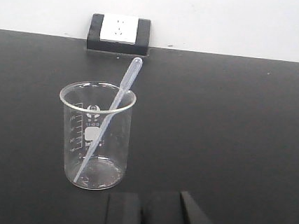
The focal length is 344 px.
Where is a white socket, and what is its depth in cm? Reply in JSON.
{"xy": [120, 31], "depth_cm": 83.4}
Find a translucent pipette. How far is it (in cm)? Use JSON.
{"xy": [128, 77], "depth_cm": 37.7}
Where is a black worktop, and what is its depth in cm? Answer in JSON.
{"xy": [256, 145], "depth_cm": 48.9}
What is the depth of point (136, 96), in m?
0.600
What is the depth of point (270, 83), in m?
0.731
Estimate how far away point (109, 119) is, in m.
0.326
